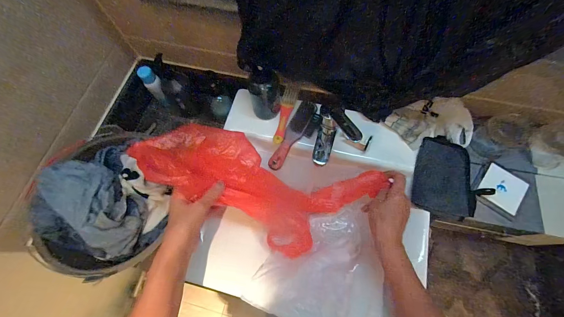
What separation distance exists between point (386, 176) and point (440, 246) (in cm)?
24.8

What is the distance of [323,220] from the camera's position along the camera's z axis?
50.5 centimetres

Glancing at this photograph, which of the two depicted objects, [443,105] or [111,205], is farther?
[443,105]

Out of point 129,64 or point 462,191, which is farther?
point 129,64

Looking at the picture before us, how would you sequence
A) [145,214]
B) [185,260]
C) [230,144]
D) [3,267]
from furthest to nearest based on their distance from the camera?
[3,267]
[145,214]
[230,144]
[185,260]

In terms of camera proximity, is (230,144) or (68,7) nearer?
(230,144)

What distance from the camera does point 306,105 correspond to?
514 millimetres

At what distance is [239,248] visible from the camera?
477 millimetres

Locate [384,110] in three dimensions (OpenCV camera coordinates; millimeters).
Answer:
(205, -96, 501)

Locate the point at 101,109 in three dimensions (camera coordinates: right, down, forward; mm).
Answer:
(-402, -110, 556)

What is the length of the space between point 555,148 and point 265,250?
57.6cm

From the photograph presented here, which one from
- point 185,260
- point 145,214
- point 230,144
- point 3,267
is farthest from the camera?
point 3,267

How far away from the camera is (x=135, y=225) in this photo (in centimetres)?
40.8

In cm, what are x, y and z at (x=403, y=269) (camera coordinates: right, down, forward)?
(18.5, 16.9, 38.0)

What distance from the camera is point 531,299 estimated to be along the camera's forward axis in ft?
1.59

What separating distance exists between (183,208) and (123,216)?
0.376 ft

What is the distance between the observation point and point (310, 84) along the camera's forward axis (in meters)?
0.51

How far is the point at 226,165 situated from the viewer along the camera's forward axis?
0.39 m

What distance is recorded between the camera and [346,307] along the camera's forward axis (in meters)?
0.42

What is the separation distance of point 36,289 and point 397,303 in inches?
28.33

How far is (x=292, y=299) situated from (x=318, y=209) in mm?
171

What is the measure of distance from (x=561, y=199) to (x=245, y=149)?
0.58 metres

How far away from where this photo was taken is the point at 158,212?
44.3 cm
